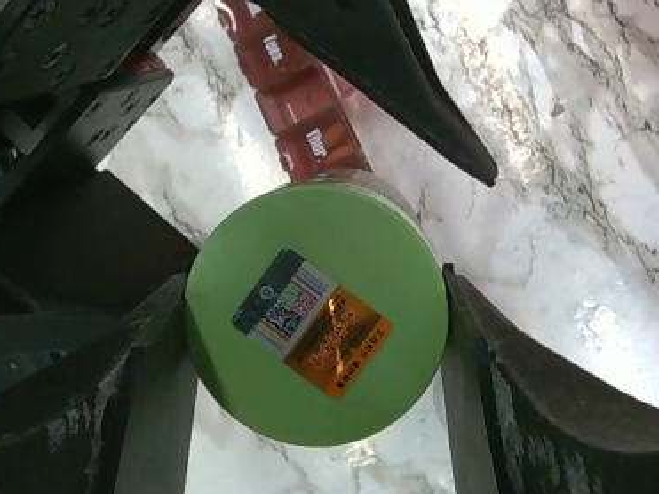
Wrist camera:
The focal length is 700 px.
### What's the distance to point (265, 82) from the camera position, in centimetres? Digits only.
36

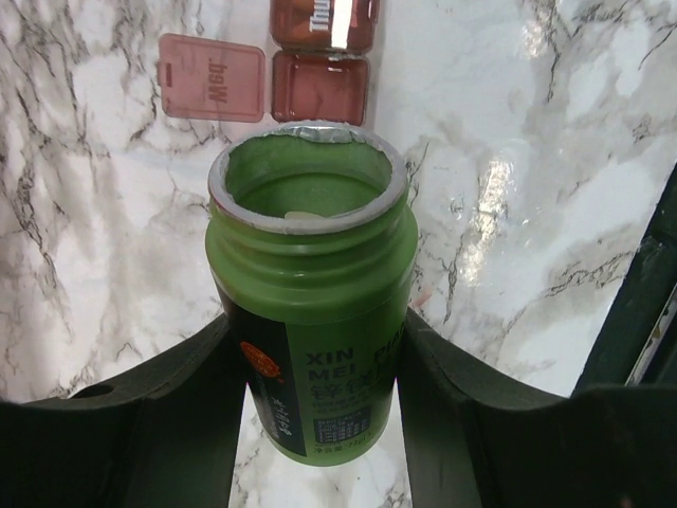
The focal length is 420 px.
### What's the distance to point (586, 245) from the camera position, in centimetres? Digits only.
19

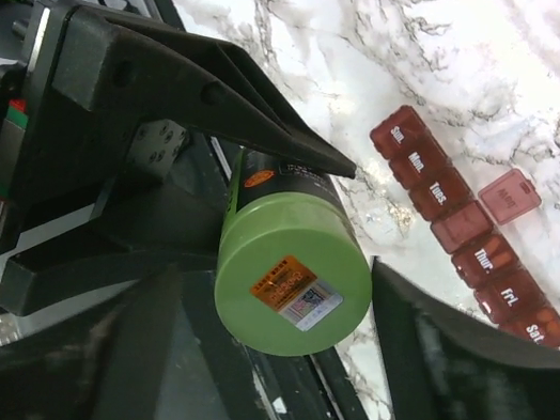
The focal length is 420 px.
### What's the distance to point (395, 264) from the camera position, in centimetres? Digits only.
35

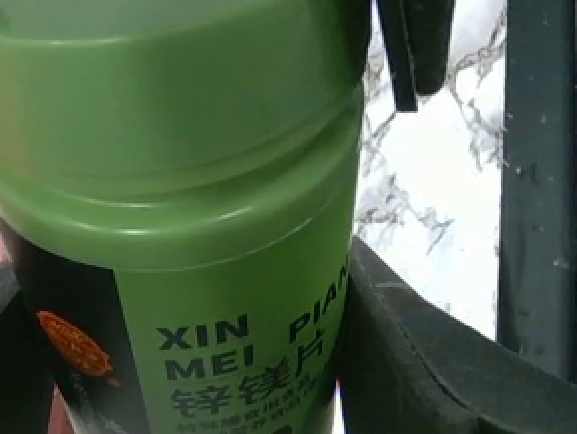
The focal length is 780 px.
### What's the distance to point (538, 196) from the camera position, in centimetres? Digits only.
34

